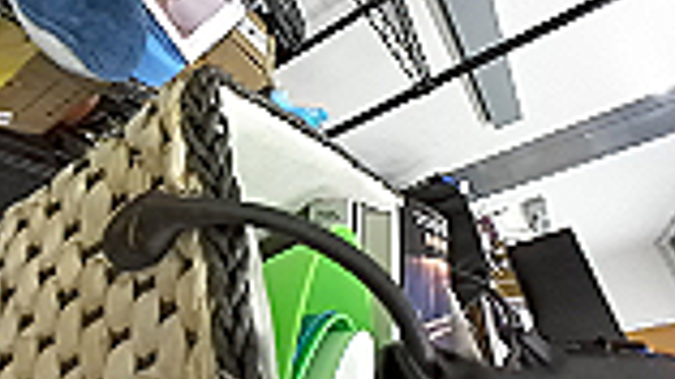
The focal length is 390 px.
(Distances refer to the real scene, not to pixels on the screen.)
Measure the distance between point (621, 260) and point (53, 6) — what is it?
5.217 m

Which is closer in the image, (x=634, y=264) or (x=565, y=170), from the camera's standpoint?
(x=565, y=170)

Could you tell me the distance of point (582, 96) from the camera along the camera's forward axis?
161.8 cm

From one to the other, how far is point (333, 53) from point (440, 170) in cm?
101.6

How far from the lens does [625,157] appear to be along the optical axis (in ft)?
7.331

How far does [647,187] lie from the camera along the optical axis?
2.725 m

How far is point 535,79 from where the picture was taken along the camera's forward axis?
4.823 ft

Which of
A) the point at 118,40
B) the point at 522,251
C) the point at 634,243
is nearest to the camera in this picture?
the point at 118,40

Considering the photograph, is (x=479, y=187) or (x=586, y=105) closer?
(x=586, y=105)

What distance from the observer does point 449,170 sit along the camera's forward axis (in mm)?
2054

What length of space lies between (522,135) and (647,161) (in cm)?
112.6

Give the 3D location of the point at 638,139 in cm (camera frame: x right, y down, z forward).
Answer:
(159.4, -26.2, 202.7)

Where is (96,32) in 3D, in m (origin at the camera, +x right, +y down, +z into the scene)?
(-0.335, -0.219, 0.538)

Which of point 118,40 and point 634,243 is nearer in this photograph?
point 118,40

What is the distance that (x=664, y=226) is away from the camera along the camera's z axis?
3.716m

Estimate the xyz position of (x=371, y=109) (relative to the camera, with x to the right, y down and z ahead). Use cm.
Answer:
(7.9, -18.3, 88.9)

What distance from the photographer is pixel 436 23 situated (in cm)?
117.5

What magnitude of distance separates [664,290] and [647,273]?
8.46 inches

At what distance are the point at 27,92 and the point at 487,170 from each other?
6.422 ft

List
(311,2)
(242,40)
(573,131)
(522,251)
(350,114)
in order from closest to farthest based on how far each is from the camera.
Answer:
1. (242,40)
2. (311,2)
3. (350,114)
4. (573,131)
5. (522,251)

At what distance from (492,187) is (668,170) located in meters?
1.289

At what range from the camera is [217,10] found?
731 millimetres

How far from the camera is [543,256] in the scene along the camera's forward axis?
2.067 metres
